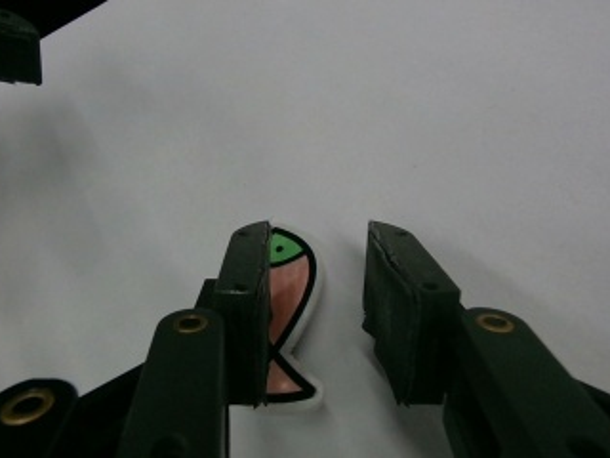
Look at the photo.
Operator: From where this photo was taken, how far away is the flat fish sticker near column 290, row 294, in mm?
Robot: 114 millimetres
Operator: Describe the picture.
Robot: A black gripper with two open jaws is over a plain pale surface, with a flat pink and green fish partly hidden behind the left jaw.
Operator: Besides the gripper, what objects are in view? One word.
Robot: Fish
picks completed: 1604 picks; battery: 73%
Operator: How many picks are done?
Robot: 1604 picks
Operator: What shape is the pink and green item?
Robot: A flat fish shape
